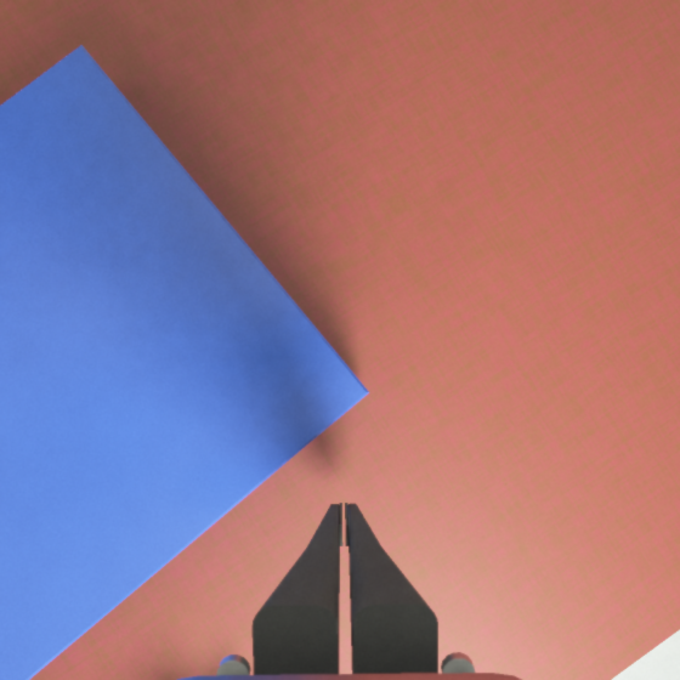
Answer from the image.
Where along the depth axis is the point at x=509, y=590, counting from the camera? Round it.
~6 inches
So is the box at x=128, y=362 further from the camera than 8 inches, would you say? (Y/N)
N
3.9 inches: is the point at x=668, y=44 farther than that from the camera? (Y/N)
Y
Can you tell how far the point at x=496, y=443 is from the camera? Round it.
~6 inches
